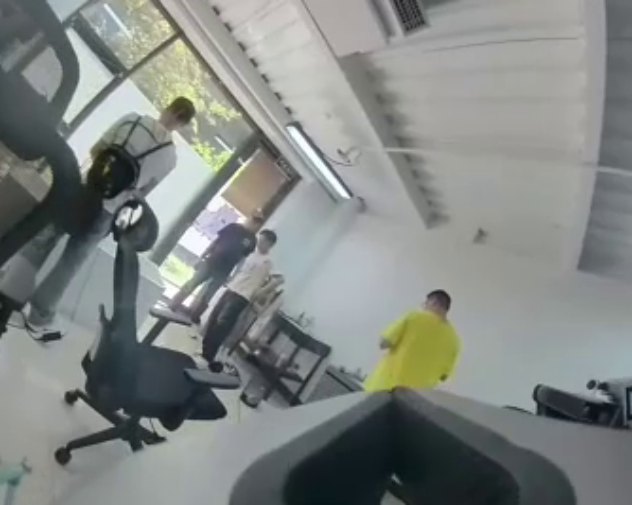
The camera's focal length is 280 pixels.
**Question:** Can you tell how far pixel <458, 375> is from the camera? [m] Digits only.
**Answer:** 3.517

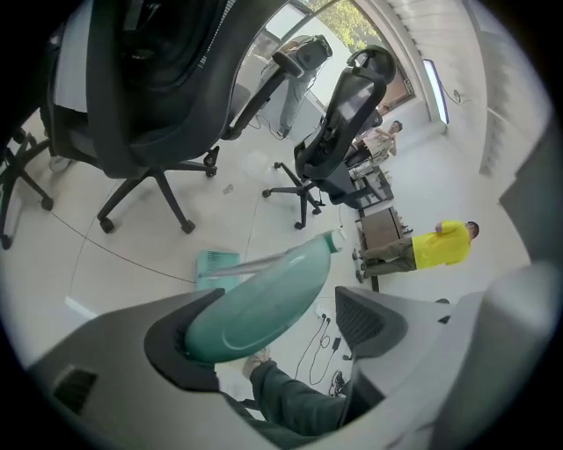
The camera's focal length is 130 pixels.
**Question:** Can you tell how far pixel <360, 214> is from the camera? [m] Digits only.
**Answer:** 4.171

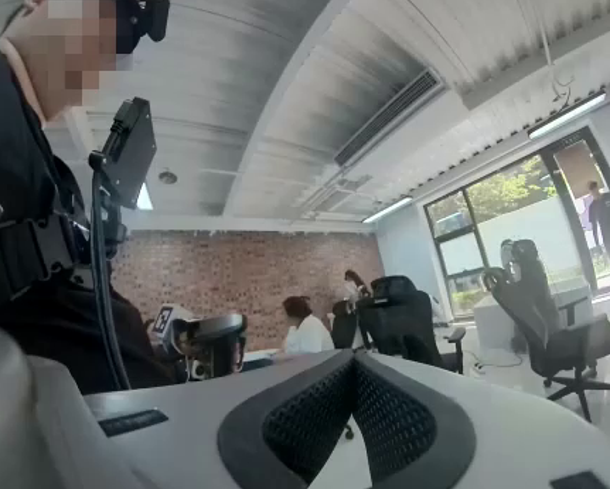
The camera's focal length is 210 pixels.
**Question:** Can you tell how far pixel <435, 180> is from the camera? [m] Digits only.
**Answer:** 5.091

